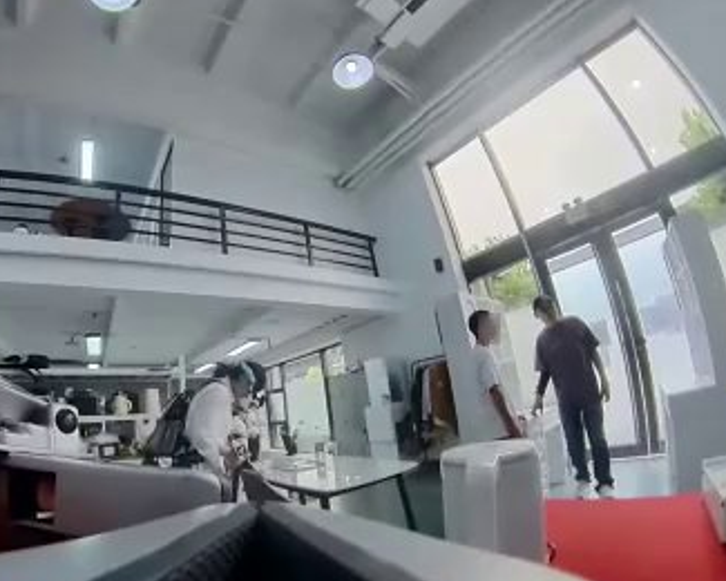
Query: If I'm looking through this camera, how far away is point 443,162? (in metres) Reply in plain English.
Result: The camera is 4.54 m from point 443,162.
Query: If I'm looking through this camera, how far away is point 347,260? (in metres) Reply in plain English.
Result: Depth: 4.22 m.
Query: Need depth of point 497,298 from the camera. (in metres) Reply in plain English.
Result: The depth is 3.94 m.
